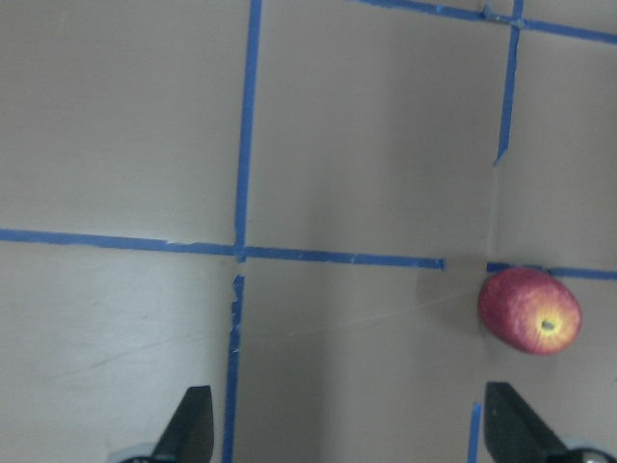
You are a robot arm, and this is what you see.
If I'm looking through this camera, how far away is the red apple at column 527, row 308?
37.6 cm.

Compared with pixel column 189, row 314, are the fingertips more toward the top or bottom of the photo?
Bottom.

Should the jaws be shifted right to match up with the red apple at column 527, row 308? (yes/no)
Yes.

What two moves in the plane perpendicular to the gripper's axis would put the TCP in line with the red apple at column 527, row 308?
Right by 16.8 cm / down by 3.0 cm.

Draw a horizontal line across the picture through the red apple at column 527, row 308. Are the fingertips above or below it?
Below.

